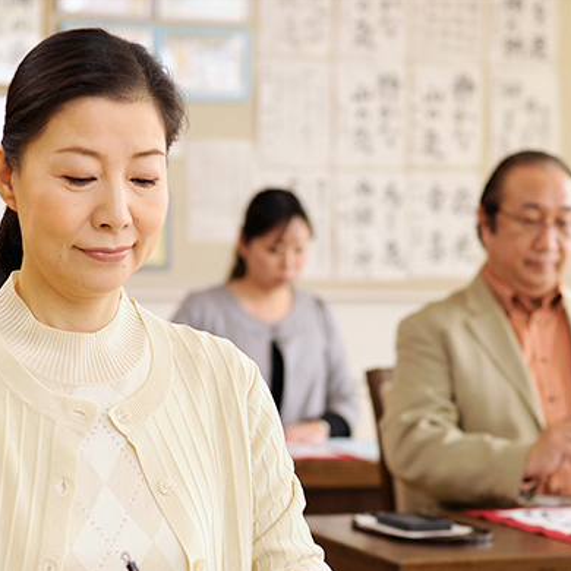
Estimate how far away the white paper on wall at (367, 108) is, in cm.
552.3
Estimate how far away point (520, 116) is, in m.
5.715
